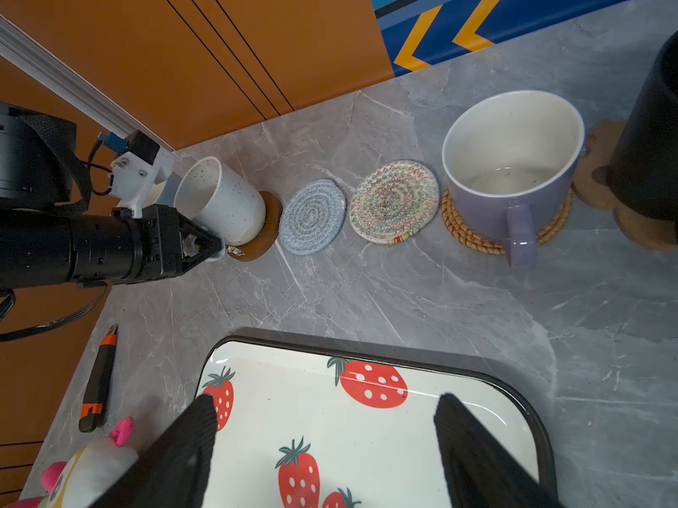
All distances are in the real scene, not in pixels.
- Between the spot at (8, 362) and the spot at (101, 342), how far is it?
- 16.1 centimetres
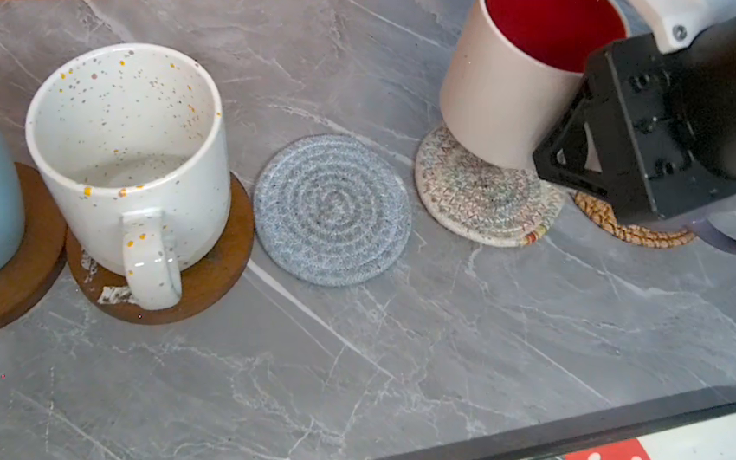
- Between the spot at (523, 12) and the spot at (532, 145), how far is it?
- 8.7 centimetres
